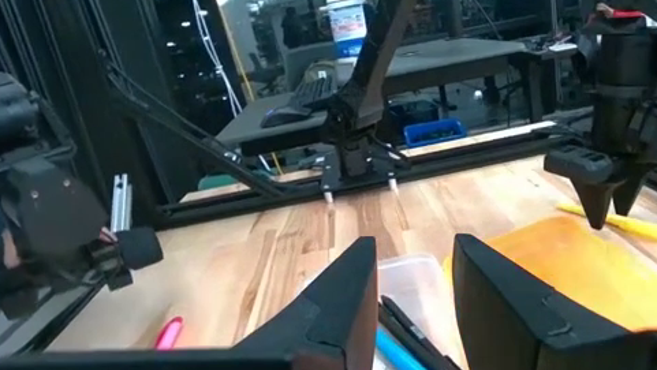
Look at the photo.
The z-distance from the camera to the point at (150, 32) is 3492 mm.
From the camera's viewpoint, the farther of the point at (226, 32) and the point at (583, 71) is the point at (226, 32).
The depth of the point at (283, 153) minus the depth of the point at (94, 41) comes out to 427 mm.
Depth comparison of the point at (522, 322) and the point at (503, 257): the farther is the point at (503, 257).
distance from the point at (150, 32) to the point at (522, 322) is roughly 3887 mm
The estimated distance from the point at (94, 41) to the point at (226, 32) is 3156 mm.
